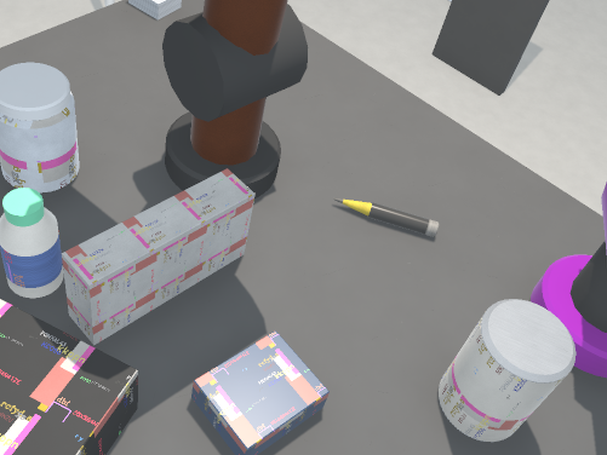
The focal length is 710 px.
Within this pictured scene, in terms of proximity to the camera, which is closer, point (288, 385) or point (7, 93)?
point (288, 385)

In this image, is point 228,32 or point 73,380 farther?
point 228,32

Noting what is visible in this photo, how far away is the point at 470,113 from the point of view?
2.344m

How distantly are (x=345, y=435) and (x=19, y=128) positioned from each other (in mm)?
385

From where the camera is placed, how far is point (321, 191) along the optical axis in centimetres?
76.0

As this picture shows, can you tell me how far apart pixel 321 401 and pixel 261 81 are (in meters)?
0.280

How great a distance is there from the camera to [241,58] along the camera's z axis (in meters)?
0.607

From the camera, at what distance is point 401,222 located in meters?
0.735

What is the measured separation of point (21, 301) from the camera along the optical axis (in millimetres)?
607

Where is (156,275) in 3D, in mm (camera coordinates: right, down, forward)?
(-122, 40, 590)

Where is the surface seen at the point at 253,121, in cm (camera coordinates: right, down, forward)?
(-4.8, -10.2, 68.2)

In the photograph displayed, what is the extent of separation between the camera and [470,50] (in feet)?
7.921

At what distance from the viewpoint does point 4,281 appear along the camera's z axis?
0.617m

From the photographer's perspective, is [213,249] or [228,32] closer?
[228,32]

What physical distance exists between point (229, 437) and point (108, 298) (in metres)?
0.145

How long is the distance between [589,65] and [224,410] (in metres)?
2.508

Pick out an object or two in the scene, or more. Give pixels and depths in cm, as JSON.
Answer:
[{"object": "box", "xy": [156, 254], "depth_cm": 56.9}, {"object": "marker", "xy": [394, 217], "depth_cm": 73.5}, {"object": "jar", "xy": [34, 126], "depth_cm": 62.2}]

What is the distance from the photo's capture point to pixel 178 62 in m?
0.637
